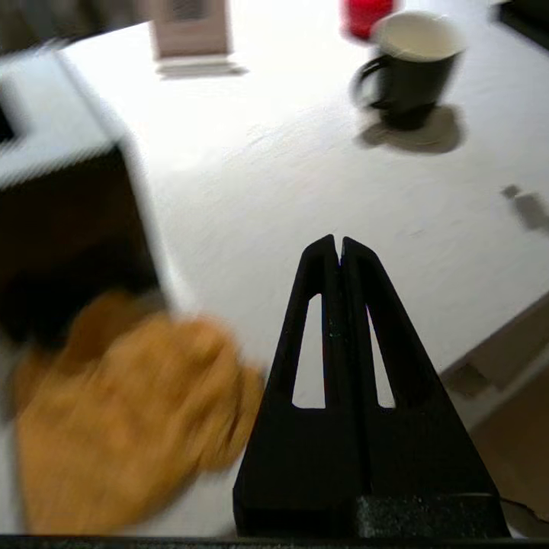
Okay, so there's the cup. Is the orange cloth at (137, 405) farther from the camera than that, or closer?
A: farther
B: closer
B
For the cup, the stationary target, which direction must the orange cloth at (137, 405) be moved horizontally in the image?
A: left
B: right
B
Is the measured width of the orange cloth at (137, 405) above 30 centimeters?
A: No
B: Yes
A
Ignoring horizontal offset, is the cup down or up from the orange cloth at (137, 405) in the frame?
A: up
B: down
A
